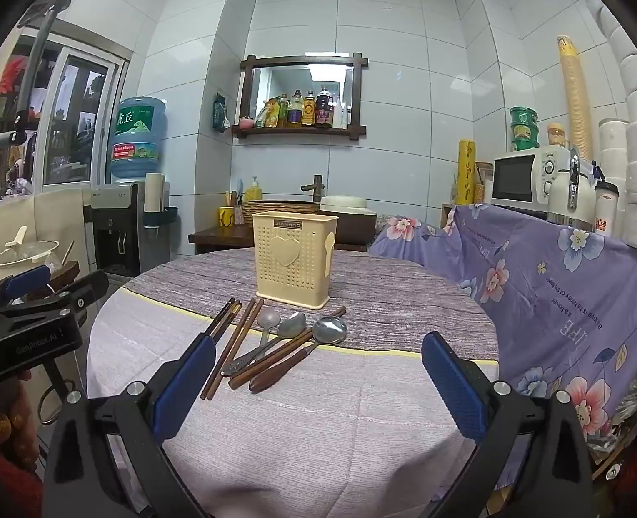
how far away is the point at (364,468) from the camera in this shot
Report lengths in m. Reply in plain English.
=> The z-distance from the camera to the point at (364,468) is 0.150 m.
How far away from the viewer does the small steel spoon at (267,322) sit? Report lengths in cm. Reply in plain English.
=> The range from the camera to the small steel spoon at (267,322) is 36.8 cm.
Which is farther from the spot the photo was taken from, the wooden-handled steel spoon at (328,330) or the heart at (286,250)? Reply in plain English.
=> Of the wooden-handled steel spoon at (328,330) and the heart at (286,250), the one farther from the camera is the heart.
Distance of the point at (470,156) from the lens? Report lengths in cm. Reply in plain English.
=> The range from the camera to the point at (470,156) is 109.0 cm.
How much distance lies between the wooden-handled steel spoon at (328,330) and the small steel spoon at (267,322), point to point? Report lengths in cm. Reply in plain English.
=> Measured point to point, the wooden-handled steel spoon at (328,330) and the small steel spoon at (267,322) are 9.4 cm apart.
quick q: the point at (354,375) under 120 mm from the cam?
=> no
